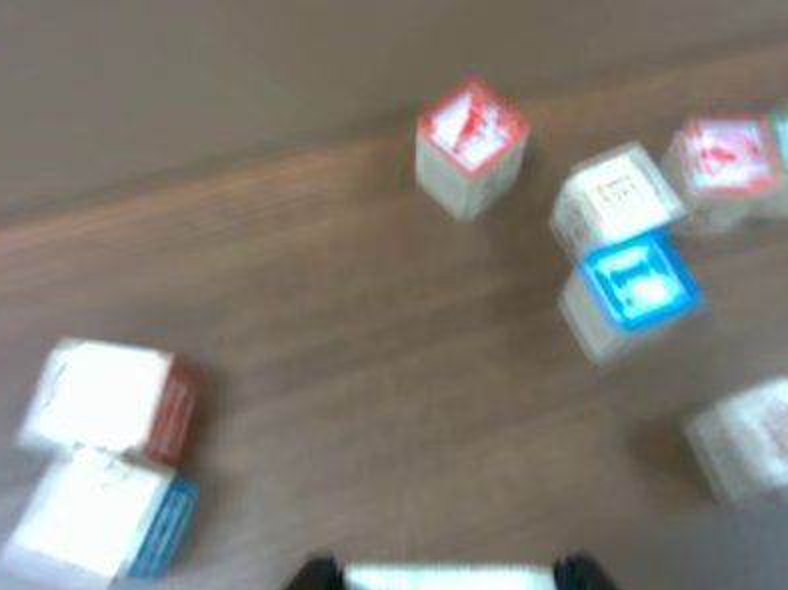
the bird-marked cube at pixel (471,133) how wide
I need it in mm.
46 millimeters

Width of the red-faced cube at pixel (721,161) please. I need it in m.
0.040 meters

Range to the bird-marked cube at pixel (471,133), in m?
0.241 meters

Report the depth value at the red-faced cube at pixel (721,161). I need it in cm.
24.5 centimeters

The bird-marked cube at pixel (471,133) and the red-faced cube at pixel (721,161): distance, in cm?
9.5 centimeters

